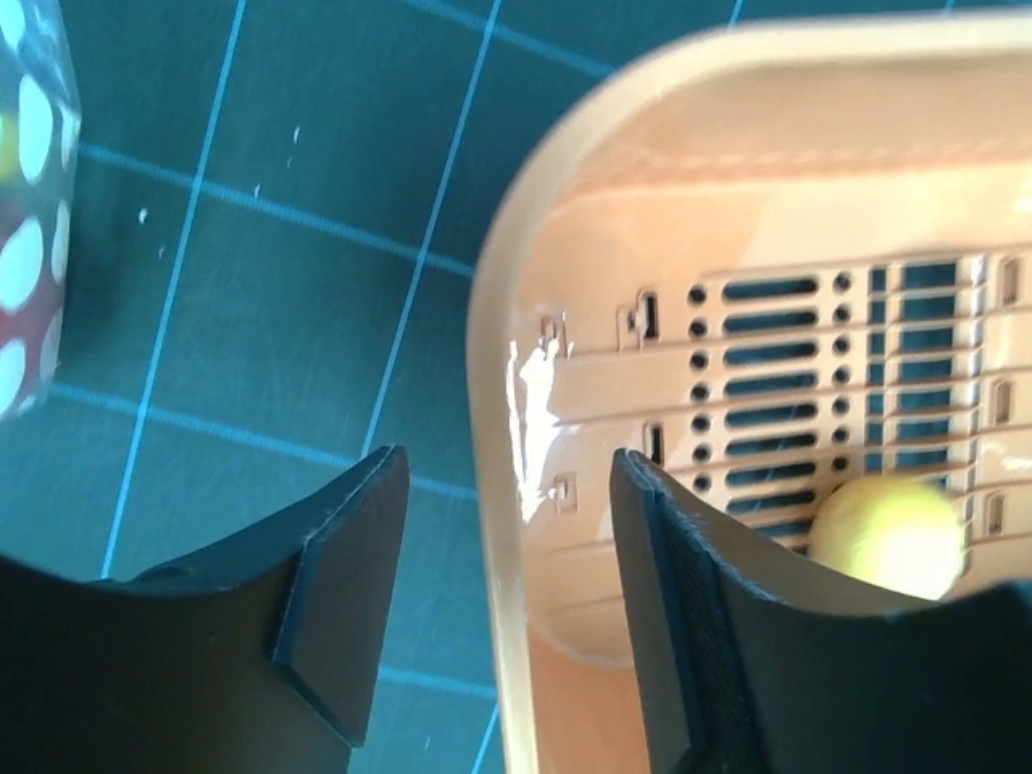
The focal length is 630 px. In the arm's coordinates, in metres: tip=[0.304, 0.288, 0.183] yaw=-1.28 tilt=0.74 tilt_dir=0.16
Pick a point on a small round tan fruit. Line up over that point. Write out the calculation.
Small round tan fruit: pixel (887, 531)
Going straight down, the gripper lands at: (506, 462)
Error right in the image ≈ 0.192 m
Error up in the image ≈ -0.069 m
Image right, in the arm's axes = (cos(yaw), sin(yaw)) = (cos(-1.28), sin(-1.28)) = (0.287, -0.958)
Image up, in the arm's axes = (-sin(yaw), cos(yaw)) = (0.958, 0.287)
Move = error right × image right + error up × image up = 0.192 × (0.287, -0.958) + (-0.069) × (0.958, 0.287) = (-0.011, -0.204) m
New position = tip + move = (0.304, 0.288) + (-0.011, -0.204) = (0.293, 0.084) m
Distance to move = √((-0.011)² + (-0.204)²) = 0.204 m
Lined up before moving (within 0.02 m)? 0.204 ≥ 0.02, so no
